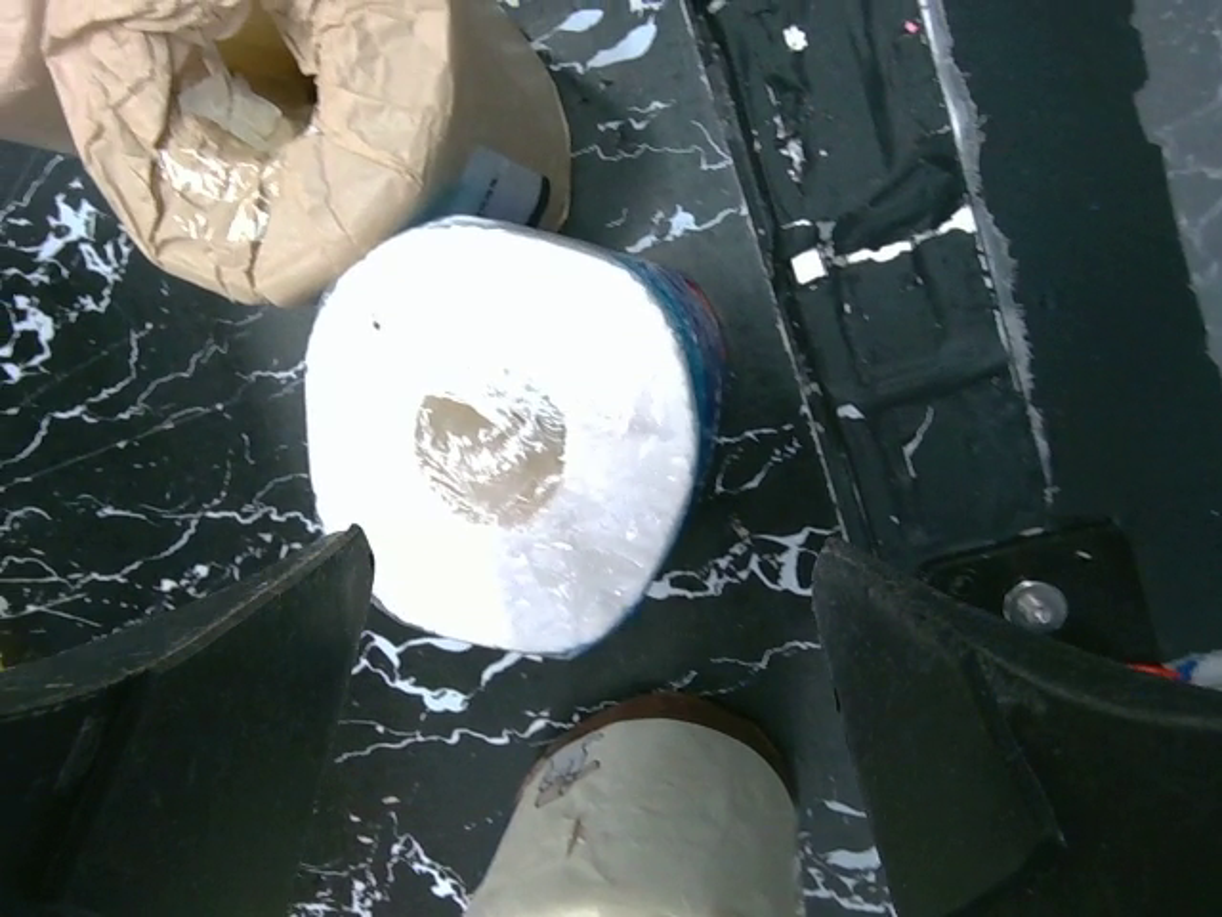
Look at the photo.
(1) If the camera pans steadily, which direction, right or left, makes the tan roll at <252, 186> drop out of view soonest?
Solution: right
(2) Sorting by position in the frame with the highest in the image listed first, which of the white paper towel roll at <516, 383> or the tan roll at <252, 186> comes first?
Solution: the tan roll
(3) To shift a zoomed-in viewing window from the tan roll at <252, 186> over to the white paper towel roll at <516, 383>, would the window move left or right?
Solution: right
